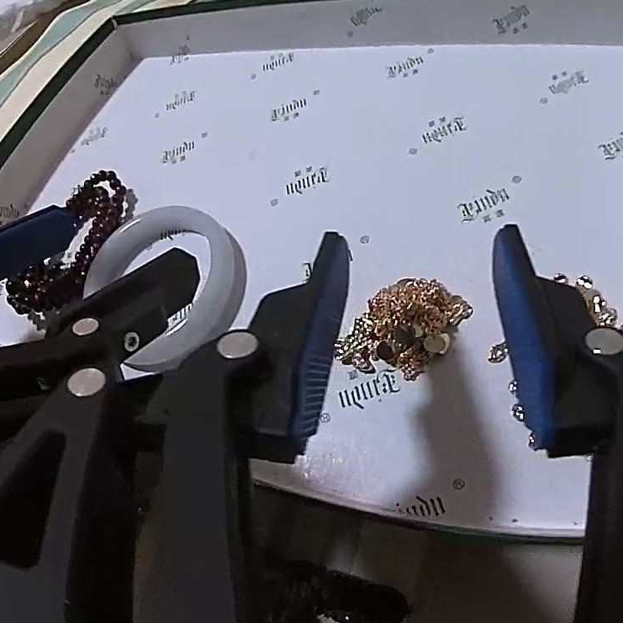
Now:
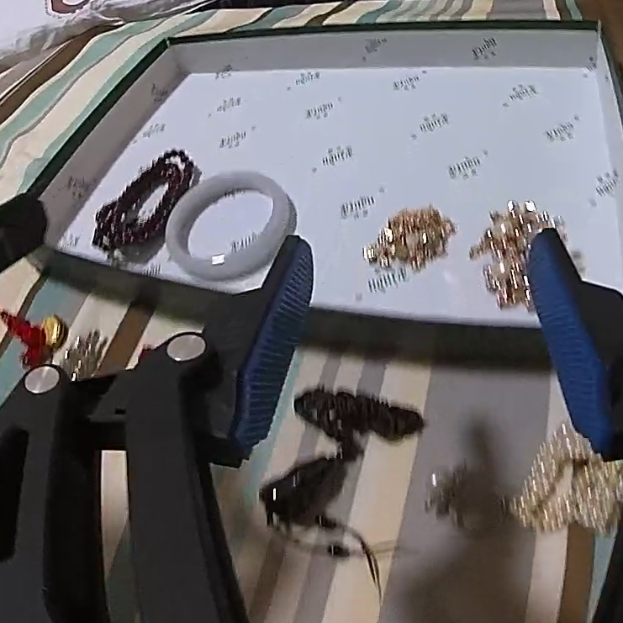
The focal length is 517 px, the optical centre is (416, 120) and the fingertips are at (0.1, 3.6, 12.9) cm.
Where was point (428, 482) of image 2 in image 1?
out of view
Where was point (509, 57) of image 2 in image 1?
[546, 31]
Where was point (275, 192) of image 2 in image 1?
[218, 239]
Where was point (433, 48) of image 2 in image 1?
[442, 18]
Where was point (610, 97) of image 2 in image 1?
out of view
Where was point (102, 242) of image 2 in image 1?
[17, 301]
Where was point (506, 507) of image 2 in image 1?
out of view
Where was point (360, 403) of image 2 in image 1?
[322, 583]
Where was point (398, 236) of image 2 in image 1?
[382, 328]
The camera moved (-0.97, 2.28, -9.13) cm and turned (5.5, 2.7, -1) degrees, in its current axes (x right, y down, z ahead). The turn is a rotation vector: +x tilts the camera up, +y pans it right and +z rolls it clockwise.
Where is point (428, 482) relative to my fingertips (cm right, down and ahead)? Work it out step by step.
Match in image 1: out of view, so can't triangulate
Estimated depth: about 14.8 cm
Right of the camera: about 0.4 cm
Down from the camera: about 12.6 cm
Offset = (right, down, depth) - fingertips = (0.4, 12.6, 14.8) - (0.1, 3.6, 12.9) = (0.3, 9.0, 1.9) cm
Between the fingers? no
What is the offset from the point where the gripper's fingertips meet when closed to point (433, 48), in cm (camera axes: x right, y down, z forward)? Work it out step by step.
Match in image 1: (442, 18)
Lens distortion: small
Without the rotation = (442, 18) rotated by (-5.5, -2.7, 1) degrees = (419, 69)
Shift in y = 69 - 48 = 21 px
Pixels from centre = 69 - 120 = -51 px
Depth = (focal length * move down - pixels from centre * move ahead) / shift = (517 * 2.28 - (-51) * (-9.13)) / 21 = (1178.76 - 465.63) / 21 = 713.13 / 21 = 34.0 cm
Right of the camera = (x - centre x) * depth / focal length = (433 - 416) * 34.0 / 517 = 1.1 cm
Down from the camera = (y - centre y) * depth / focal length = (48 - 120) * 34.0 / 517 = -4.7 cm
Offset = (right, down, depth) - fingertips = (1.1, -4.7, 34.0) - (0.1, 3.6, 12.9) = (1.0, -8.3, 21.1) cm
Between the fingers? no
